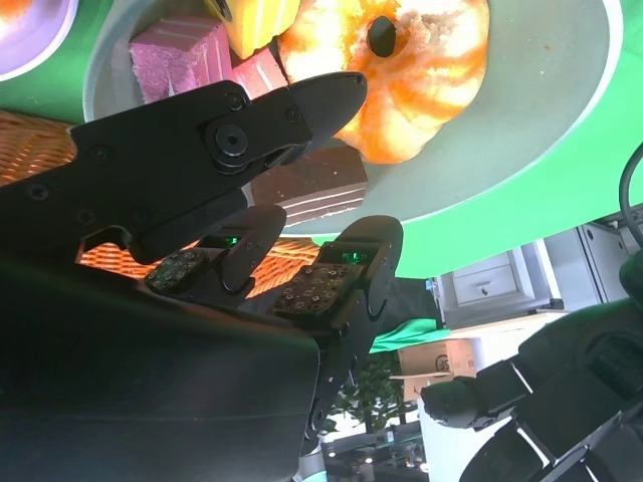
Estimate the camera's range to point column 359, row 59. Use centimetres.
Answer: 20.5
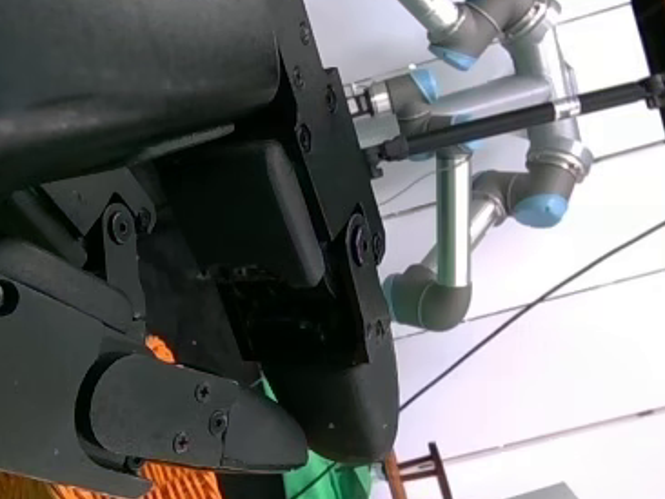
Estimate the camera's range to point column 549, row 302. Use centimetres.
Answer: 213.3
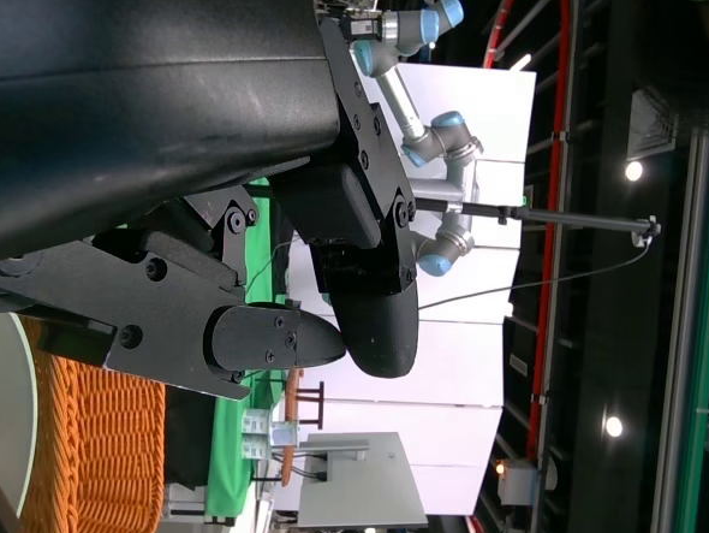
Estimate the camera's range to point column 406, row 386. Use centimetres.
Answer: 226.8
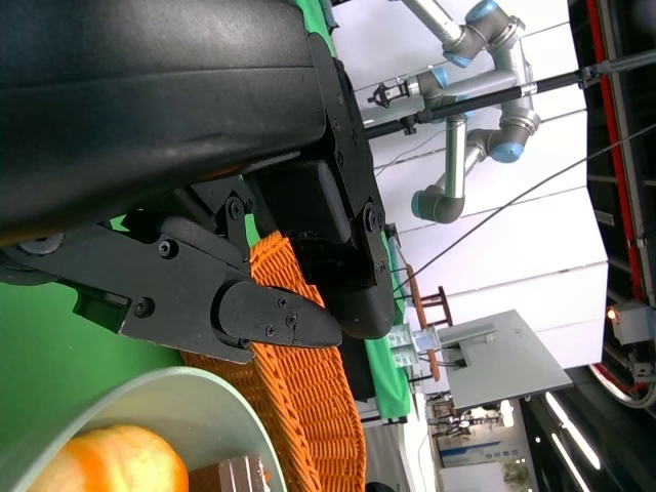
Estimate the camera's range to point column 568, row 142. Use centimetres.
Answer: 193.3
